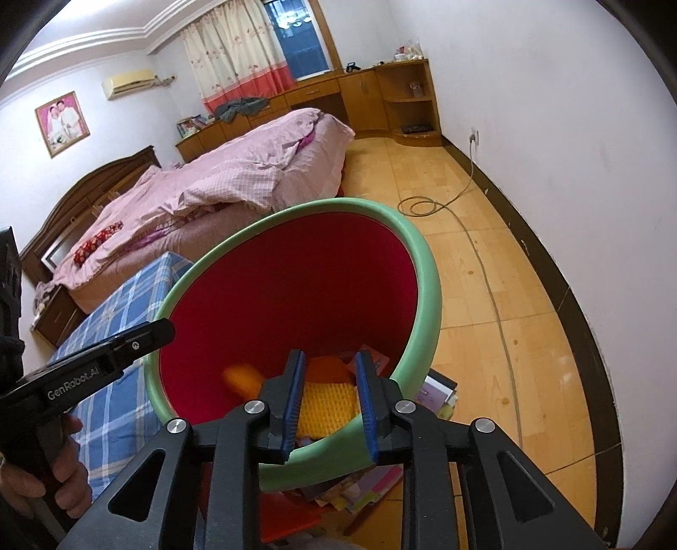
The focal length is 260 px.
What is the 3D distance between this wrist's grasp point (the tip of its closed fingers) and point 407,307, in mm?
134

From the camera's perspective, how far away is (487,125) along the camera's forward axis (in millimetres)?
908

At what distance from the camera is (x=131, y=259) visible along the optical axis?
0.881 metres

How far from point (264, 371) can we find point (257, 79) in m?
3.434

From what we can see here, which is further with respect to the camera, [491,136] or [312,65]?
[312,65]

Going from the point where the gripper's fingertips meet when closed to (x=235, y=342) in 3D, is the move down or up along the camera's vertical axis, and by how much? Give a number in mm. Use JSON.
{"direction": "down", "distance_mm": 27}

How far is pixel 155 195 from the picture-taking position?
144.2 cm

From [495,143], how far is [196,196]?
49.45 inches

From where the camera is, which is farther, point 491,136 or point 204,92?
point 204,92

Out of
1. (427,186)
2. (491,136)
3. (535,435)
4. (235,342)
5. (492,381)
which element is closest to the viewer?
(235,342)

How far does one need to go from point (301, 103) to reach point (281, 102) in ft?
0.765

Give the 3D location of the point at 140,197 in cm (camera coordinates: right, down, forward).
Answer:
(-169.4, -80.7, 173.5)

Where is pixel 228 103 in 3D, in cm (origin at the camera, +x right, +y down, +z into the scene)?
(-130.1, -231.7, 246.5)

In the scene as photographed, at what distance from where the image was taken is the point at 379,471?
11.47 inches

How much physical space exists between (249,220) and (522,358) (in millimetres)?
902

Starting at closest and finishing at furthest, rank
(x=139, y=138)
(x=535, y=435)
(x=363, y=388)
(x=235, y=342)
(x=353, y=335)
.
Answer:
(x=363, y=388), (x=235, y=342), (x=353, y=335), (x=535, y=435), (x=139, y=138)

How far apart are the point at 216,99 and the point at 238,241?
3.617 m

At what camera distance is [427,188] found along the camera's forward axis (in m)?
1.414

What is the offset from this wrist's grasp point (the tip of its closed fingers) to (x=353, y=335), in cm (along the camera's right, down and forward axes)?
(2.8, 2.8, 23.2)

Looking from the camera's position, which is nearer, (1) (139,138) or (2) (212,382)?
(2) (212,382)

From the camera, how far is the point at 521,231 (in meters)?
0.859

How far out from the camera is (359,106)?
2.248m

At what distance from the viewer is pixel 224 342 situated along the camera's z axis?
0.275 m

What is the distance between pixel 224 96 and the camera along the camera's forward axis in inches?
98.45

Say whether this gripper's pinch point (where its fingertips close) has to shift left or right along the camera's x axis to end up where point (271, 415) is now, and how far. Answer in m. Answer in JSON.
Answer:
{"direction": "left", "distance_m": 0.020}

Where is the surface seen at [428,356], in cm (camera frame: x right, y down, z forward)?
(5.1, 3.5, 13.0)

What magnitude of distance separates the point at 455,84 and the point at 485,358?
1.525m
